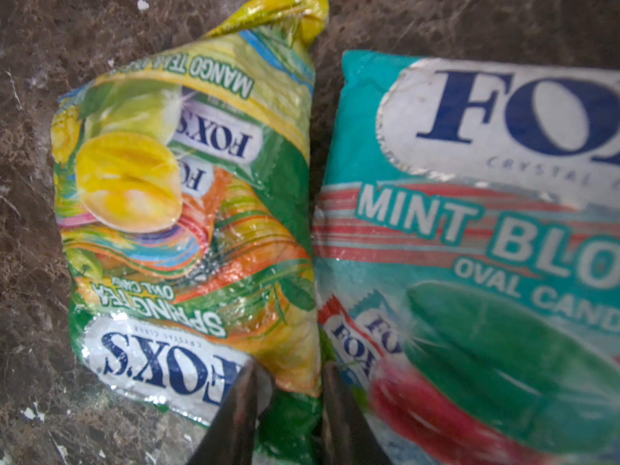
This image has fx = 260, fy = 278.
Next, the distance between pixel (x=319, y=418) and pixel (x=557, y=81). (Unit: centimeters) Leave out the unit.
10.8
How far is pixel (x=504, y=317) located from pixel (x=344, y=216) in centimeters? Leave out the unit.
4.9
I want to know how far pixel (x=95, y=95) is from the camera. (Unit: centimeters) Leave out the unit.
8.7
Work out how far pixel (x=594, y=414) is from the camera's viewpoint. (Unit: centimeters) Leave out the unit.
6.7
